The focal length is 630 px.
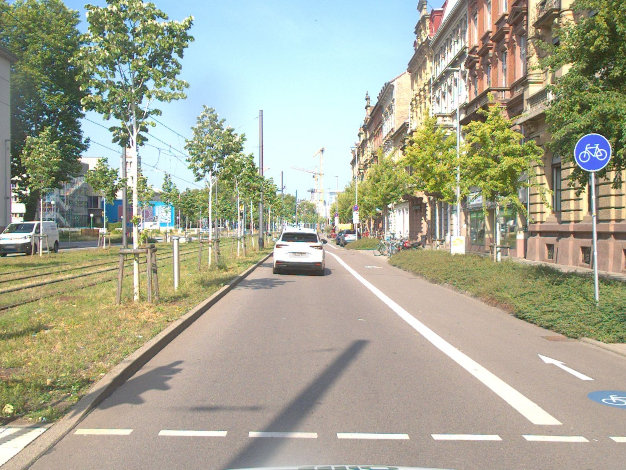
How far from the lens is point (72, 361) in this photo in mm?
6755

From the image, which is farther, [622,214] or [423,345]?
[622,214]

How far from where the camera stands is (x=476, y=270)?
710 inches

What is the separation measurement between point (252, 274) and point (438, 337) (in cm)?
1201

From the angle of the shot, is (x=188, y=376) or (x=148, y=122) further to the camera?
(x=148, y=122)

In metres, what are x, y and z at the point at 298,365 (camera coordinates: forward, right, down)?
(7.21, -0.17, 1.41)

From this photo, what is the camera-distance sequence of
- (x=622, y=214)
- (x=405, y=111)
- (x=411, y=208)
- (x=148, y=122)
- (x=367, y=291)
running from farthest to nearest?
(x=405, y=111), (x=411, y=208), (x=622, y=214), (x=367, y=291), (x=148, y=122)

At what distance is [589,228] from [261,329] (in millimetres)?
18170

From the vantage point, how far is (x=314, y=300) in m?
13.8

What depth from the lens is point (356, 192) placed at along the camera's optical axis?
72439mm

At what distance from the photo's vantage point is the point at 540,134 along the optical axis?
2871 cm

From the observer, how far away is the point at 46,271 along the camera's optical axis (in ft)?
75.6

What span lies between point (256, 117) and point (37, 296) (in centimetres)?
3341

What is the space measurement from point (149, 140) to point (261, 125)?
34.8m

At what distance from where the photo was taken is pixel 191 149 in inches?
860

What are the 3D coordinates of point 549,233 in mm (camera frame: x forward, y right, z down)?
(28359, 10612, -51)

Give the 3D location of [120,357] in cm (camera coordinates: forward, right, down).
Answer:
(690, -210, 127)

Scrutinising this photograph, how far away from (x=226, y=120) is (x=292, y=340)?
1469cm

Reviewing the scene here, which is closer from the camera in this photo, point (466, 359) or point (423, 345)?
point (466, 359)

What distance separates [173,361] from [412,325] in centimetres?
477

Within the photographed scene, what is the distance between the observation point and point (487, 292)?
15270 millimetres

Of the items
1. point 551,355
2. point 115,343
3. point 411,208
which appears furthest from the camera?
point 411,208

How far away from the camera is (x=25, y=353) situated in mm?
7483
